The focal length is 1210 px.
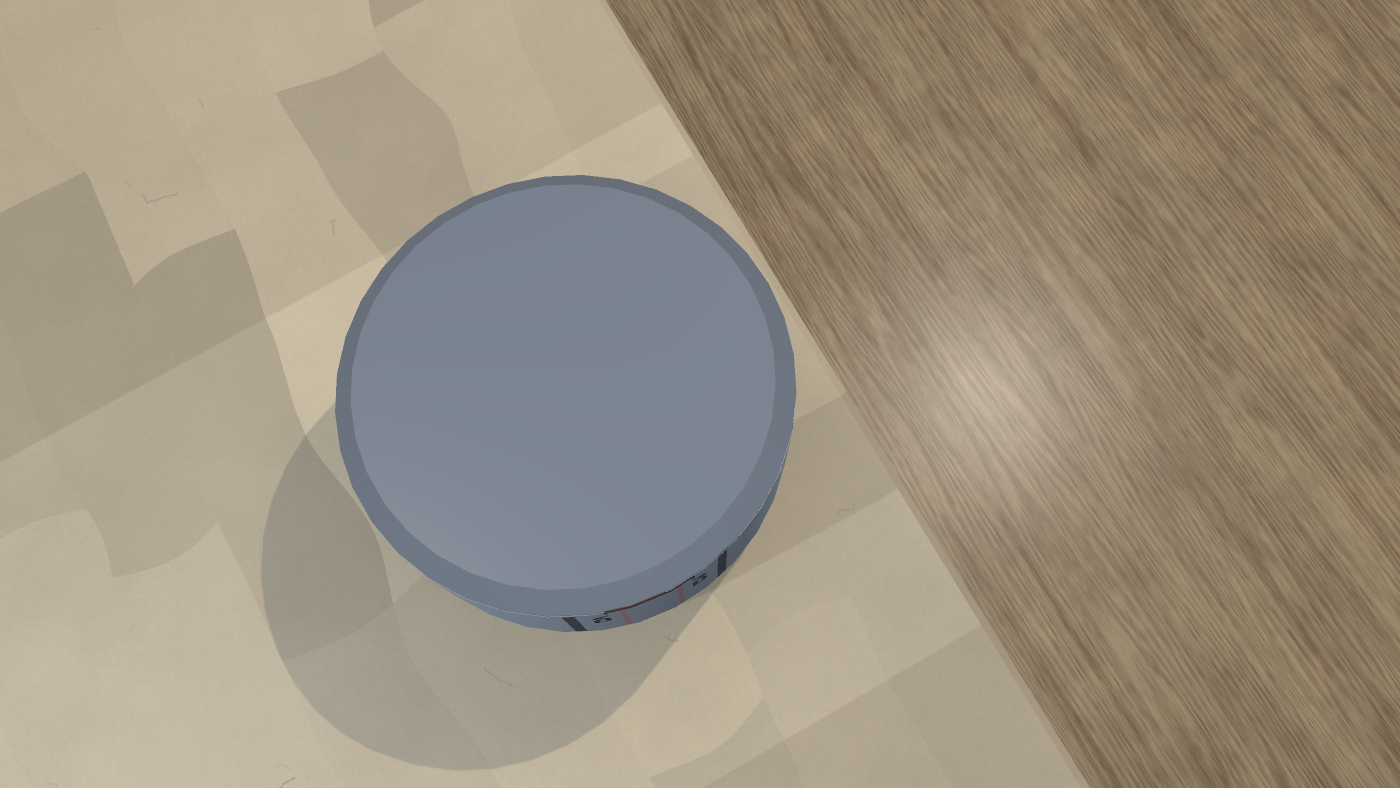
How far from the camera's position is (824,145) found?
1201 millimetres

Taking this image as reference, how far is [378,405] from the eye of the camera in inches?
8.57

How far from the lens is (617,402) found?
0.217 metres

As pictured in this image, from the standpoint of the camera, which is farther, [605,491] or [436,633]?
[436,633]

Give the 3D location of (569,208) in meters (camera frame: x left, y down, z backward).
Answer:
(0.025, -0.035, -0.228)

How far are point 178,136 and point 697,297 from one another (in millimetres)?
134

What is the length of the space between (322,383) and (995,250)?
3.247ft

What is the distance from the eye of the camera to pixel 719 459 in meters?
0.214

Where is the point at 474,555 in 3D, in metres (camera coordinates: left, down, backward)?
(0.039, 0.028, -0.209)

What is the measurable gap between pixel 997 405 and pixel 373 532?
0.939 m

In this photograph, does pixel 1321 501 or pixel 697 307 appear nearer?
pixel 697 307

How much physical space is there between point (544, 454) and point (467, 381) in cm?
2.0

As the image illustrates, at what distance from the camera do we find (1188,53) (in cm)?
122.6

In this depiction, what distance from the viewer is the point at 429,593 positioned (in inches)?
9.55

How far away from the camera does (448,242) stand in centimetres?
22.7

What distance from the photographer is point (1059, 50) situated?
122.9cm

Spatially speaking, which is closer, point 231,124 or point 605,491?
point 605,491
